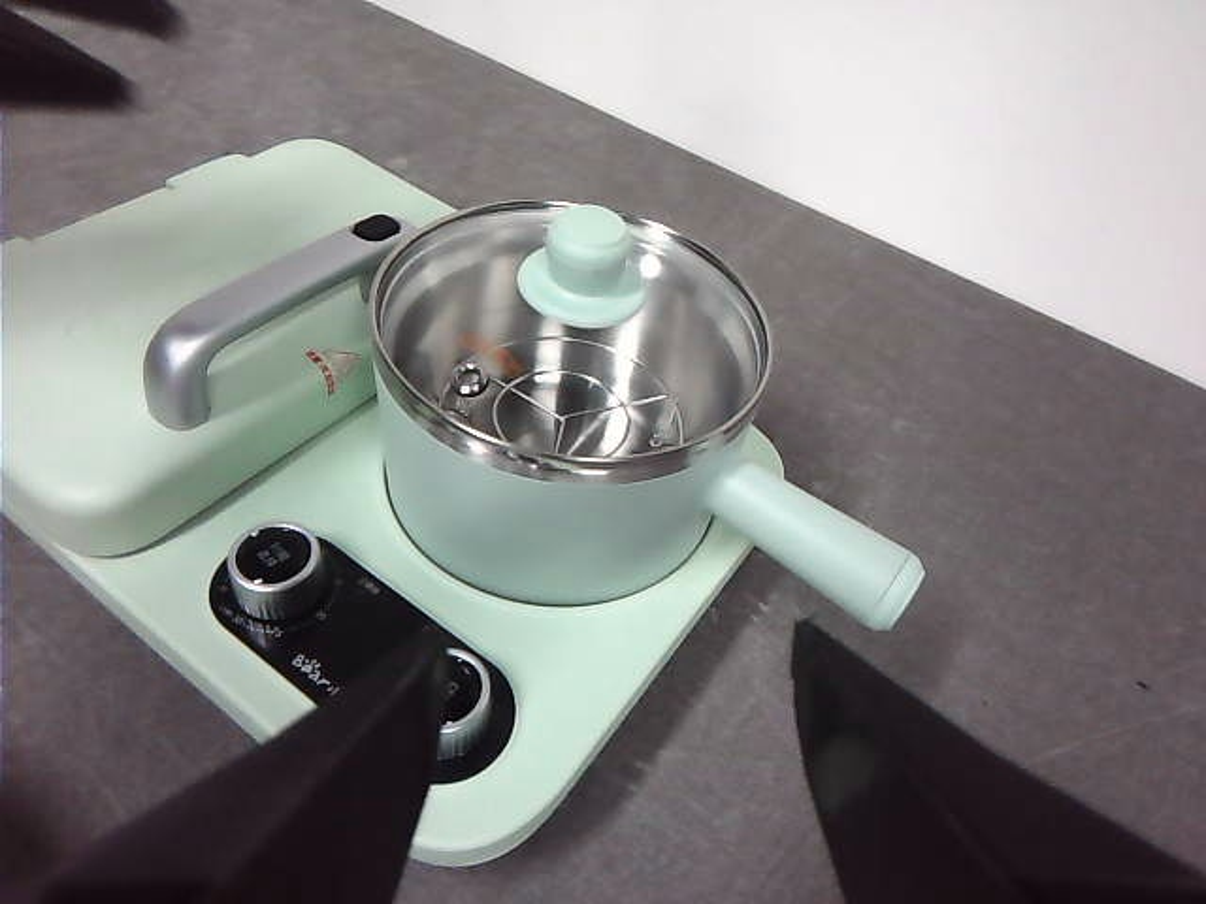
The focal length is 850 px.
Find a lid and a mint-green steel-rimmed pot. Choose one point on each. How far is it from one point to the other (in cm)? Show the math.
Lid: at (654, 368), depth ≈ 38.2 cm
Mint-green steel-rimmed pot: at (571, 356), depth ≈ 38.7 cm
Gap in the image plane ≈ 3.8 cm
Depth gap = 38.7 - 38.2 = 0.5 cm
Distance = sqrt(gap in the image plane^2 + depth gap^2) = sqrt(3.8^2 + 0.5^2) = 3.8 cm
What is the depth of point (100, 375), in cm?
35.1
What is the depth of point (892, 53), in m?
0.621
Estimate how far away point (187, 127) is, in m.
0.660
